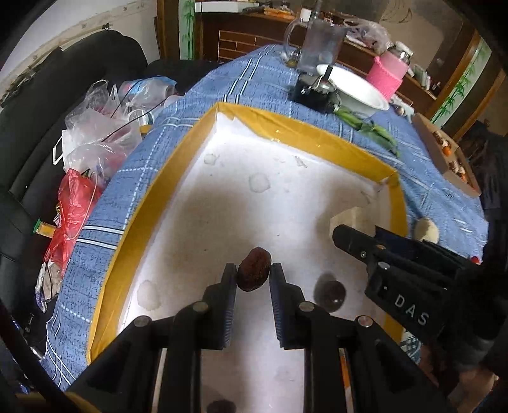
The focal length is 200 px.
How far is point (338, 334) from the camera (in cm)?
6.1
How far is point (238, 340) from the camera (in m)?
0.13
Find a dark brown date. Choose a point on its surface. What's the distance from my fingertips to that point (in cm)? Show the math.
Where the fingertips would meet: pixel (251, 269), depth ≈ 13.1 cm
Dark brown date: pixel (254, 273), depth ≈ 11.3 cm
Forward = object depth - fingertip depth = 11.3 - 13.1 = -1.8 cm
Right of the fingertips ≈ 0.2 cm
Down from the fingertips ≈ -0.2 cm
Straight-line distance = √(forward² + right² + down²) = √((-1.8)² + 0.2² + (-0.2)²) = 1.8 cm
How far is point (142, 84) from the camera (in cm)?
48.7
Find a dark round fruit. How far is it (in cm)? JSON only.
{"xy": [330, 292], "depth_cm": 13.8}
